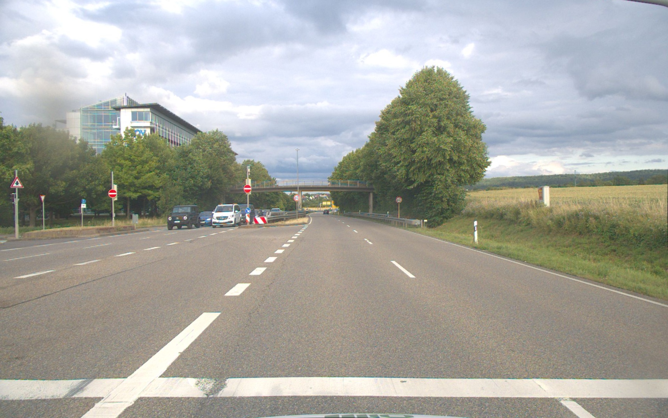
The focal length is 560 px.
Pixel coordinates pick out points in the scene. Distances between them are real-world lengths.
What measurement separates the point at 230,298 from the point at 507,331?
15.1 feet

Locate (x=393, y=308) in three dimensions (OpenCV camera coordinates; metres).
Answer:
(0.84, 1.51, 8.70)

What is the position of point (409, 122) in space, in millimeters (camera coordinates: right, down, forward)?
(5989, -6760, 48136)

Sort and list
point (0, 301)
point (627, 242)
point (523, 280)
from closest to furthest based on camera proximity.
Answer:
point (0, 301)
point (523, 280)
point (627, 242)

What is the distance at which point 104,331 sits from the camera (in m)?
6.99

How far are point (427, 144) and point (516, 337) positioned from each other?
40.5m

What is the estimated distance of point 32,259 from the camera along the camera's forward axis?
61.8 feet

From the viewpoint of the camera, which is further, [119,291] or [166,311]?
[119,291]

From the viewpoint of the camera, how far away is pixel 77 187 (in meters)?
56.9

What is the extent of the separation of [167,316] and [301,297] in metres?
2.51

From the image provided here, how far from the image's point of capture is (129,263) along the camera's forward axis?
615 inches

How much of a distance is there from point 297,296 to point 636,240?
552 inches

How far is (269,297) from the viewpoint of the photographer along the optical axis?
31.6 feet

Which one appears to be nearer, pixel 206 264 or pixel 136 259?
pixel 206 264

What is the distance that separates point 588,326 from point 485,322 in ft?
4.39

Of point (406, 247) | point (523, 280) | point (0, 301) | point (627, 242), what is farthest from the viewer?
point (406, 247)

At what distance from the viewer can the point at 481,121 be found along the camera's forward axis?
4937 cm

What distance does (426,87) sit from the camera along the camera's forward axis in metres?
49.4

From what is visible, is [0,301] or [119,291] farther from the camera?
[119,291]

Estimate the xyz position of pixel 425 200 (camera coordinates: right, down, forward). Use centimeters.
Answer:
(745, -43, 4854)

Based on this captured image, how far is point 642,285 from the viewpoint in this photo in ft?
36.2

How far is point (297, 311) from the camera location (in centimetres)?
843

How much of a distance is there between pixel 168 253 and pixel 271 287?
9640 mm
